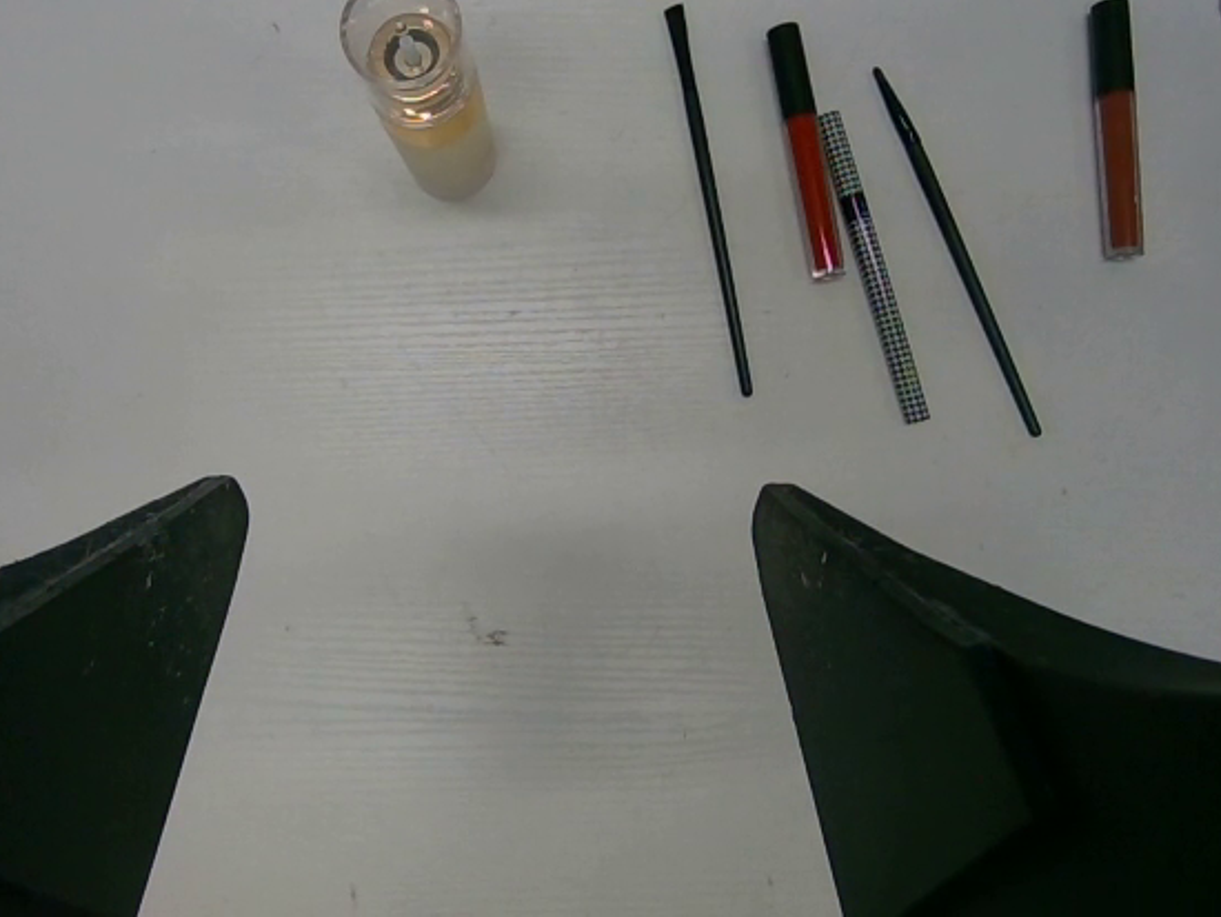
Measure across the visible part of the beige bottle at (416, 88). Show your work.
Real span ~ 3.3 cm
Opposite edges: (375, 109), (472, 61)
Span in pixels = sqrt((472 - 375)**2 + (109 - 61)**2) = 108 px
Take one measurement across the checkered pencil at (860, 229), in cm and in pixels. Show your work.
Real span ~ 12.8 cm
Opposite edges: (826, 115), (918, 421)
Span in pixels = sqrt((918 - 826)**2 + (421 - 115)**2) = 320 px
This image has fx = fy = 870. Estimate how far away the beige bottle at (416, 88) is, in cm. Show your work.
Distance from the camera = focal length * real span / span in pixels = 870 * 3.3 / 108 = 26.6 cm
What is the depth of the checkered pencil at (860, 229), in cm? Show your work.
Distance from the camera = focal length * real span / span in pixels = 870 * 12.8 / 320 = 34.8 cm
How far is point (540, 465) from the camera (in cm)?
34.8
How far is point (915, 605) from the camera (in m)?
0.09
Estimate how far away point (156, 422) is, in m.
0.35
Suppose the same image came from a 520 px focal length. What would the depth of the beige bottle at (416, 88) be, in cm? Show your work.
Distance from the camera = focal length * real span / span in pixels = 520 * 3.3 / 108 = 15.9 cm
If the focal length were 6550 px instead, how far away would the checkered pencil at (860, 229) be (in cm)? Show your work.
Distance from the camera = focal length * real span / span in pixels = 6550 * 12.8 / 320 = 262.0 cm
